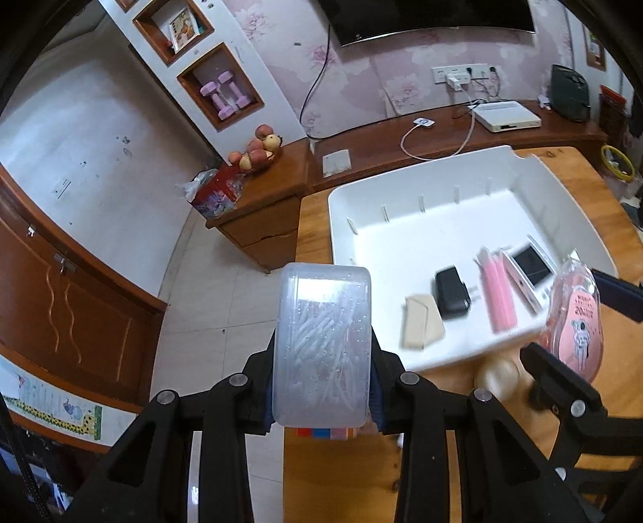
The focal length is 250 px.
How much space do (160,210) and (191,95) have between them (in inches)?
49.79

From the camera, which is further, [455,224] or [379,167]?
[379,167]

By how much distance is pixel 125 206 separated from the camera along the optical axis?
1423 mm

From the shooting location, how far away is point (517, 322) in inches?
8.54

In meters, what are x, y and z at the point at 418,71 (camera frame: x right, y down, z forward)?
(0.462, -0.945, 0.831)

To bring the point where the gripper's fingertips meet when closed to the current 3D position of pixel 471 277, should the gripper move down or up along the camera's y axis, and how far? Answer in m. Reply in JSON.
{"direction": "up", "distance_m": 0.024}

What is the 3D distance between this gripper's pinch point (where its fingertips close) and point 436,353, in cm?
18.2

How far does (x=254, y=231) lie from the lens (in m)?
1.069

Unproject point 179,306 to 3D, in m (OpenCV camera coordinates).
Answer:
(-1.043, 0.269, 1.589)

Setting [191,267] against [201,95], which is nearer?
[201,95]

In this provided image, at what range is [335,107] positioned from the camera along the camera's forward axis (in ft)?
3.418

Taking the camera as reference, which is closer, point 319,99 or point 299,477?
point 299,477

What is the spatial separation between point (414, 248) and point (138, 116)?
2.549m

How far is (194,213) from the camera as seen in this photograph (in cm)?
213.0

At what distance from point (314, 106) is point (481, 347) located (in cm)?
124.9

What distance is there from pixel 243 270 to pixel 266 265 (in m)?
0.242

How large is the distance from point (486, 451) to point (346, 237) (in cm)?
30.2

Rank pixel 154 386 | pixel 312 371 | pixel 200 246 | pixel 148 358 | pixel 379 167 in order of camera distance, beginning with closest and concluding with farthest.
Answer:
1. pixel 312 371
2. pixel 379 167
3. pixel 154 386
4. pixel 148 358
5. pixel 200 246

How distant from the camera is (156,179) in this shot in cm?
172.1

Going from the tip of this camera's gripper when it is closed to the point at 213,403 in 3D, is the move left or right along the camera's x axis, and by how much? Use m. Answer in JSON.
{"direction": "left", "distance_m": 0.033}

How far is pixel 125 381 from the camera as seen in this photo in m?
1.259

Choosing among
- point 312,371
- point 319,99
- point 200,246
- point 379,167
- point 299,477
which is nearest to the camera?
point 312,371

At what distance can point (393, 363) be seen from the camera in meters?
0.088

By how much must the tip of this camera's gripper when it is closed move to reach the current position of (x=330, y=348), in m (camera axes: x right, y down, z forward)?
(0.003, -0.008, -0.051)

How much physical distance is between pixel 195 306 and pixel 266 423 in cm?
167.2

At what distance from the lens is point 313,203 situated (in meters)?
0.465

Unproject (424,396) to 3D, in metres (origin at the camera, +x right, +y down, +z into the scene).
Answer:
(0.033, 0.041, 0.067)
